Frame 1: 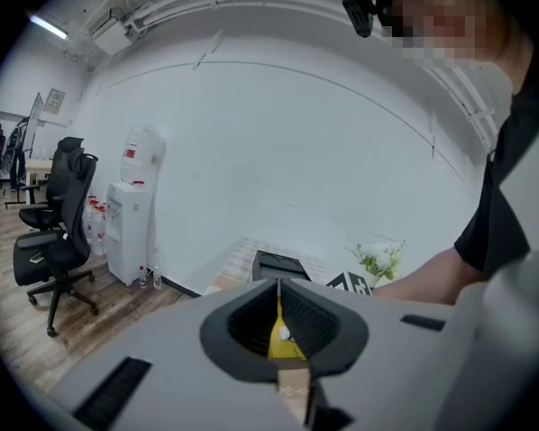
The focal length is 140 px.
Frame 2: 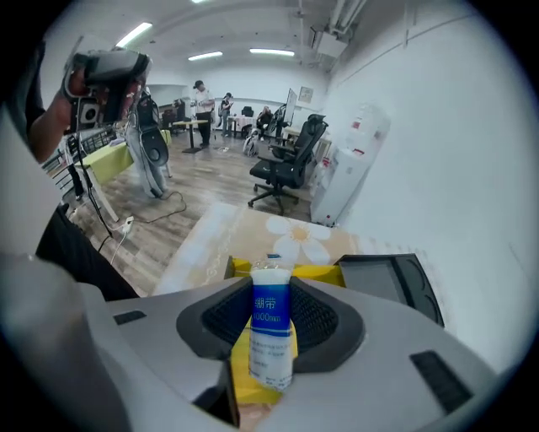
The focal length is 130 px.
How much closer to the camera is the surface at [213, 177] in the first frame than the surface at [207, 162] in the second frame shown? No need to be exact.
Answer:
143 cm
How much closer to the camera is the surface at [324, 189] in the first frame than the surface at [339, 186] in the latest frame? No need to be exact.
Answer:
26 cm
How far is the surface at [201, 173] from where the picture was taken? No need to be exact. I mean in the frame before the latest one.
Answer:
94 cm
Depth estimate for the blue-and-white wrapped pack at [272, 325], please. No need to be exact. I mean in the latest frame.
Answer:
9 cm
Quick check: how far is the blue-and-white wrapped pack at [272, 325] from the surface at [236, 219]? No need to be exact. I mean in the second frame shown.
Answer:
26 cm
